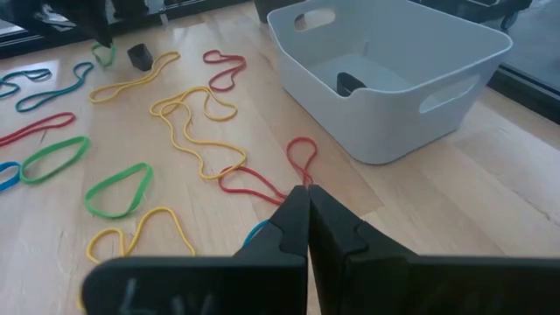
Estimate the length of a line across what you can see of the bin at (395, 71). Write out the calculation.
Actual size ≈ 19.5 cm
Edges: (282, 82), (486, 82)
Size in pixels = 486 - 282 = 204 px
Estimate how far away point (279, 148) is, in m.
0.276
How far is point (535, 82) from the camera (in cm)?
28.1
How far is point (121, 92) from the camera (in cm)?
38.1
